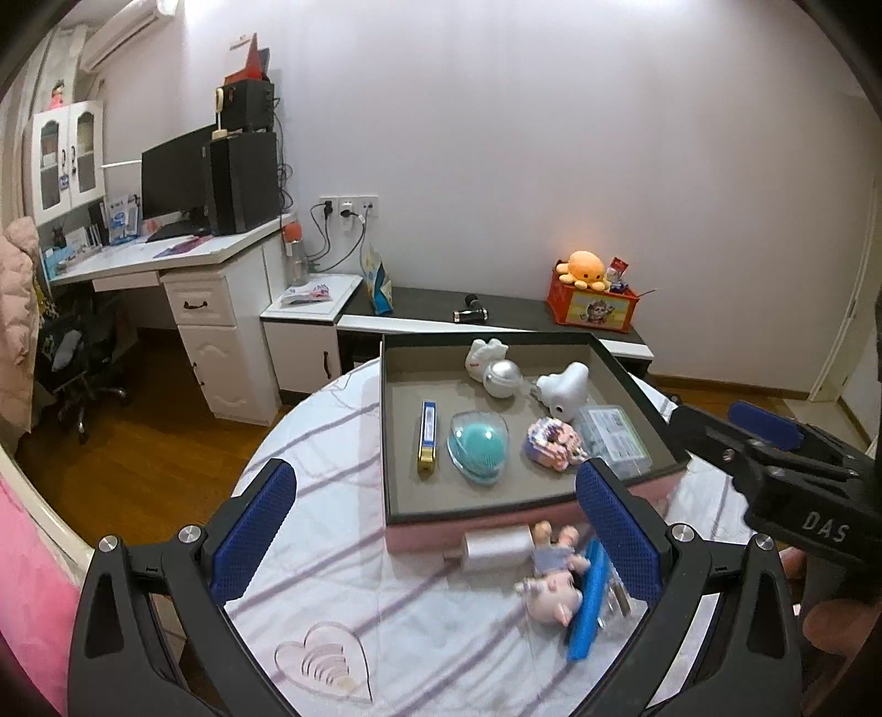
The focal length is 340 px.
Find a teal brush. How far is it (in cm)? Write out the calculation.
Position in the image: (478, 447)
Edges: (474, 483), (480, 411)
Apparent size = sqrt((480 - 474)^2 + (483 - 411)^2) = 72 px
Physical size ≈ 6.6 cm
Depth = focal length * physical size / apparent size = 340 * 6.6 / 72 = 31.2 cm
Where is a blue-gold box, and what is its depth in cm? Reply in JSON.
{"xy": [427, 435], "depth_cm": 31.0}
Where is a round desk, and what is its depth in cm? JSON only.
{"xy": [330, 529], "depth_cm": 24.4}
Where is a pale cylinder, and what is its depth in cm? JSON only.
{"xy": [493, 545], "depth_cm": 21.1}
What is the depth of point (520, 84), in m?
0.906
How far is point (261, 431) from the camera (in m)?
1.226
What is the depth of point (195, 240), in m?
0.965
